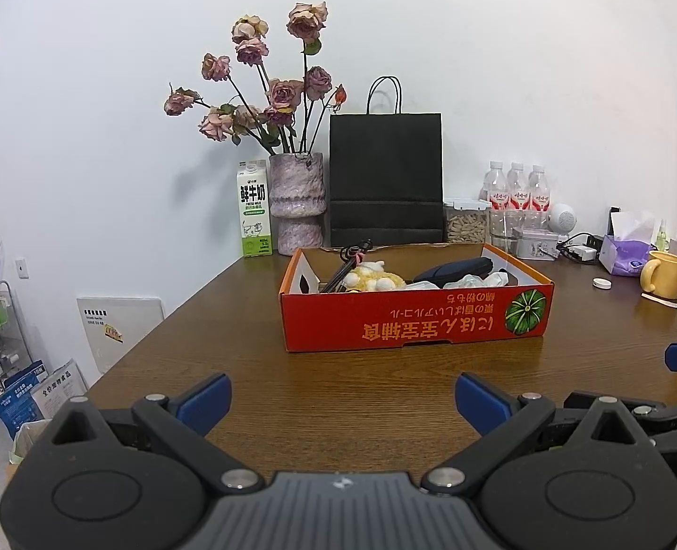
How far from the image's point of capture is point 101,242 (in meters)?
0.999

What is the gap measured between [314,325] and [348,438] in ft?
0.479

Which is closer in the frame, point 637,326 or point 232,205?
point 637,326

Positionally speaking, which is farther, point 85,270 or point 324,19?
point 85,270

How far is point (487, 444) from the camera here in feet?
0.221

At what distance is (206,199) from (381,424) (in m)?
0.837

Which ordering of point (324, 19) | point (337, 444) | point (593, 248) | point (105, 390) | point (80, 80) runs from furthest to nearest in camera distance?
point (80, 80), point (593, 248), point (324, 19), point (105, 390), point (337, 444)

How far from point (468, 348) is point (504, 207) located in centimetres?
53.6

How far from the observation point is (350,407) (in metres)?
0.299

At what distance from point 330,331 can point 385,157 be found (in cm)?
49.9

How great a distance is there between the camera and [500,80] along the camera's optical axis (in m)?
0.750

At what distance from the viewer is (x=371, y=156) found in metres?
0.751

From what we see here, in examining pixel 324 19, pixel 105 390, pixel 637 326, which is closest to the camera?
pixel 105 390

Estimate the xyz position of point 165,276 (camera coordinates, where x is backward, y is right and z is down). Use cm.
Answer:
(-100.8, -53.9, 0.2)

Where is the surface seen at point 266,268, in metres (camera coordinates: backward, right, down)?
(-0.739, -0.152, -0.015)

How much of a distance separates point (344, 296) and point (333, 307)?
17 mm

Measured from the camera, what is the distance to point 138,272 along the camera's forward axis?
1.015 meters

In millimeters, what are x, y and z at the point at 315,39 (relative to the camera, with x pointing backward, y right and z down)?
(-555, -45, -443)

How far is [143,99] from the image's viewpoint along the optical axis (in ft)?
2.795

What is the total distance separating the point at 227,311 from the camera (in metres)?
0.525

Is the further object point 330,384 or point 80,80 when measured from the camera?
point 80,80

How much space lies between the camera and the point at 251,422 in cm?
28.1

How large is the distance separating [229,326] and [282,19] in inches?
31.93
